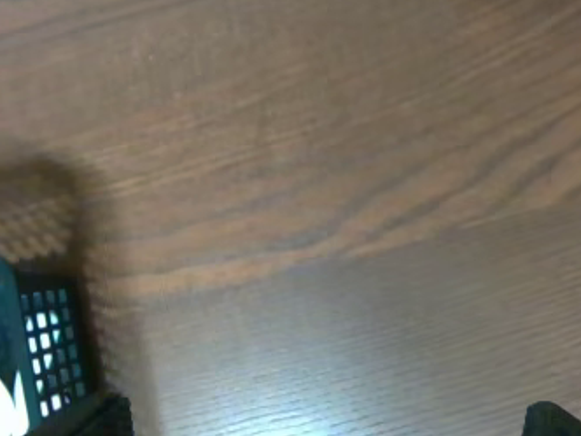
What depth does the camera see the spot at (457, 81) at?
356 millimetres
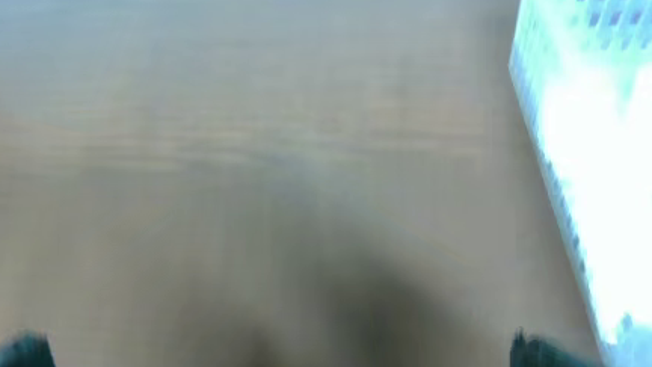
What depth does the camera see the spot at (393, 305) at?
263 millimetres
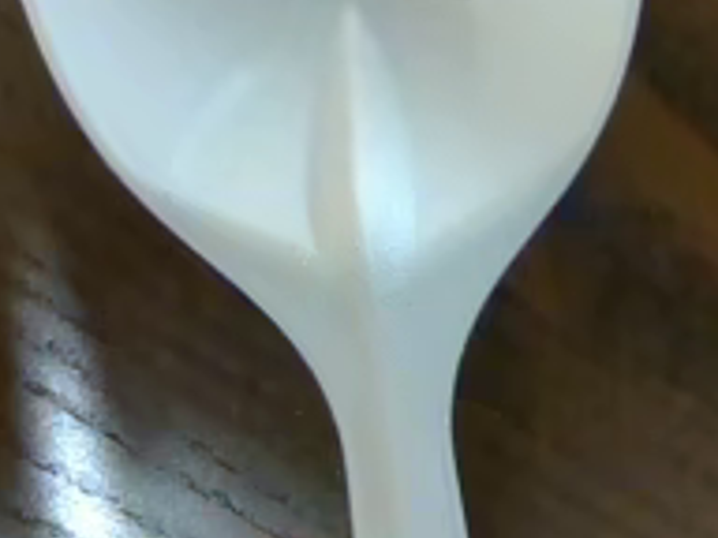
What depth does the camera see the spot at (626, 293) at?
89 millimetres
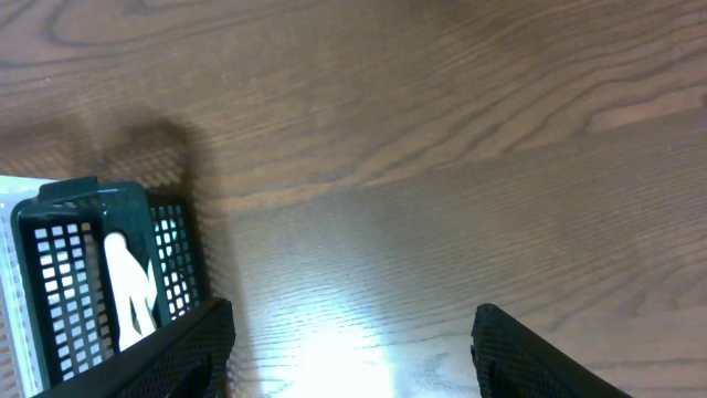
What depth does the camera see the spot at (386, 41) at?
352 millimetres
